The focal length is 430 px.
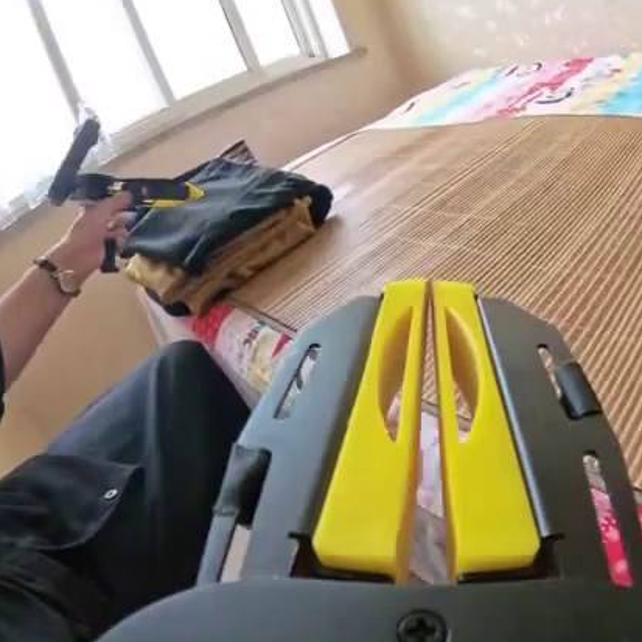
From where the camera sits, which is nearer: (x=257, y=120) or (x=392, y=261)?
(x=392, y=261)

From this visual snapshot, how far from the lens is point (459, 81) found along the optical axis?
1770 mm

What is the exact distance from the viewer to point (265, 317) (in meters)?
0.649

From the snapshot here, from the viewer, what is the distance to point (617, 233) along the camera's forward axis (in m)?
0.467

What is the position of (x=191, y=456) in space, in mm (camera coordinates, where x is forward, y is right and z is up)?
(589, -183, -184)

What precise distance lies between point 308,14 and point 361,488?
8.307 feet

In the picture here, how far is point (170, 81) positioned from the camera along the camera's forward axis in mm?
1803

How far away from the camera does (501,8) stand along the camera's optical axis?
1534 millimetres

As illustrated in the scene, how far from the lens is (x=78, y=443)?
545 mm

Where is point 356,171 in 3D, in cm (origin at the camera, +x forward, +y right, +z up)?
(112.2, 8.6, 39.6)

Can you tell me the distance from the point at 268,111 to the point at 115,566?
1954mm

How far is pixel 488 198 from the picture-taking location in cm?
68.7

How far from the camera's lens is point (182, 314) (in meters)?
0.810

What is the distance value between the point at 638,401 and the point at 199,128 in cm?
194.1

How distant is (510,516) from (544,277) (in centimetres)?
47.4

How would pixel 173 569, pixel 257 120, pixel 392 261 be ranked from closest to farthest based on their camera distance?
1. pixel 173 569
2. pixel 392 261
3. pixel 257 120

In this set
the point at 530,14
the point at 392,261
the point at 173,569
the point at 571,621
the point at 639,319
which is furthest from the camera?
the point at 530,14

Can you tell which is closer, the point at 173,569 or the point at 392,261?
the point at 173,569

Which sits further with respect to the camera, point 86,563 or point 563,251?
point 563,251

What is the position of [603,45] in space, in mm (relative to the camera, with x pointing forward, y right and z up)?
(1282, 1087, 1122)

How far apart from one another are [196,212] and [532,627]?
81.9 centimetres

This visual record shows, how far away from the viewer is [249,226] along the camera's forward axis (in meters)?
0.752

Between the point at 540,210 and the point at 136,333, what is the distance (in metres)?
1.736
